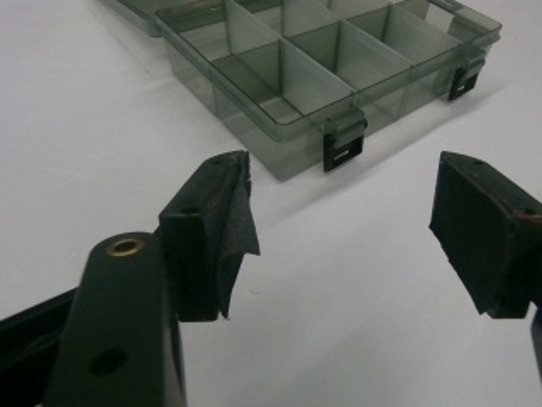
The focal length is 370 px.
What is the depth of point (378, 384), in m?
0.144
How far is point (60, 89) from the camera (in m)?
0.230
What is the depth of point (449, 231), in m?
0.102
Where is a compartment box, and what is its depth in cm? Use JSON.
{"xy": [309, 72], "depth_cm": 21.0}
